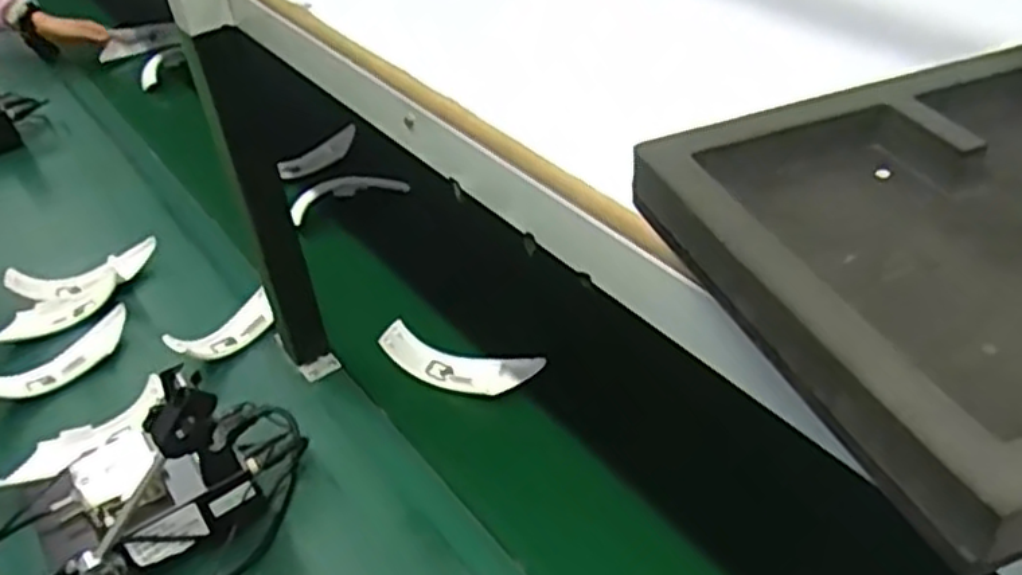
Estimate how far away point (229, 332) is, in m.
1.014
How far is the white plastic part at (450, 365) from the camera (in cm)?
97.2
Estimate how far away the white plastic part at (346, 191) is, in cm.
127.6
